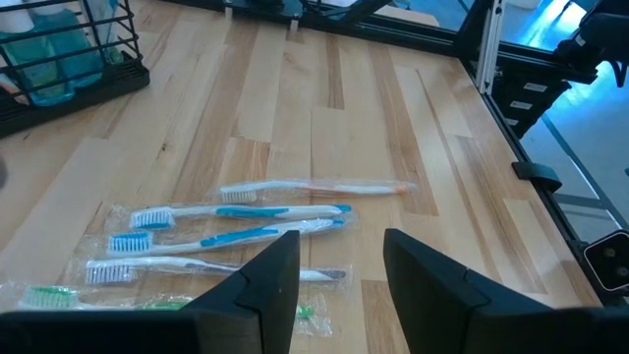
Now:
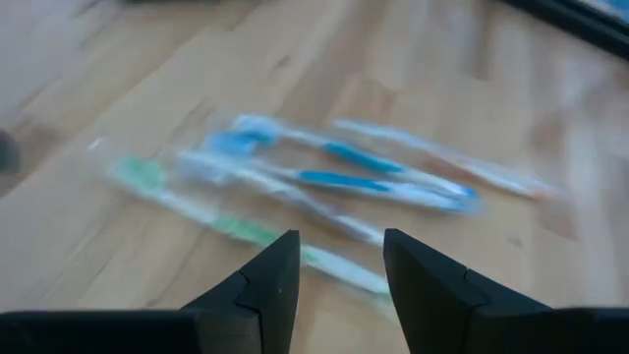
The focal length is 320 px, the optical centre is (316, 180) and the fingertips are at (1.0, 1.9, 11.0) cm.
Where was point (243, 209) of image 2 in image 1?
[157, 291]
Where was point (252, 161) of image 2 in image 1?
[155, 248]
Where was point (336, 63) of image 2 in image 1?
[212, 134]
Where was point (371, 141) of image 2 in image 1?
[256, 194]
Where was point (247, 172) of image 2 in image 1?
[152, 259]
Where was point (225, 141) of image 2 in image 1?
[126, 239]
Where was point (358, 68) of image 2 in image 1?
[232, 131]
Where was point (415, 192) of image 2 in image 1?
[300, 224]
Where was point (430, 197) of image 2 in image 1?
[314, 223]
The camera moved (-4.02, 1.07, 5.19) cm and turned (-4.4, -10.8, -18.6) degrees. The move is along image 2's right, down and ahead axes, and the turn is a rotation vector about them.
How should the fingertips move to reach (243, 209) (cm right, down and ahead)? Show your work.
Same point in image 1: (157, 291)
Lens distortion: small
Without the rotation = (157, 291) rotated by (4.4, 10.8, 18.6) degrees = (207, 215)
Disparity in x = 207 − 243 = -36 px
Pixels from centre = 207 − 316 = -109 px
Depth = (focal length × move right − pixels from centre × move ahead) / disparity = (320 × (-4.02) − (-109) × 5.19) / (-36) = (-1286.4 − (-565.71)) / (-36) = -720.69 / (-36) = 20.0 cm
Right of the camera = (x − centre x) × depth / focal length = (243 − 316) × 20.0 / 320 = -4.6 cm
Down from the camera = (y − centre y) × depth / focal length = (209 − 180) × 20.0 / 320 = 1.8 cm
Offset = (right, down, depth) − fingertips = (-4.6, 1.8, 20.0) − (1.0, 1.9, 11.0) = (-5.6, -0.1, 9.0) cm
Is that point where the fingertips would close? no
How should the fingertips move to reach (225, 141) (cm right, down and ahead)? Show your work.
Same point in image 1: (126, 239)
Lens distortion: small, but there's too little parallax to triangulate reliably
Estimated depth ≈ 20.3 cm
Right of the camera = (x − centre x) × depth / focal length = (225 − 316) × 20.3 / 320 = -5.8 cm
Down from the camera = (y − centre y) × depth / focal length = (141 − 180) × 20.3 / 320 = -2.5 cm
Offset = (right, down, depth) − fingertips = (-5.8, -2.5, 20.3) − (1.0, 1.9, 11.0) = (-6.8, -4.4, 9.3) cm
Is that point where the fingertips would close? no
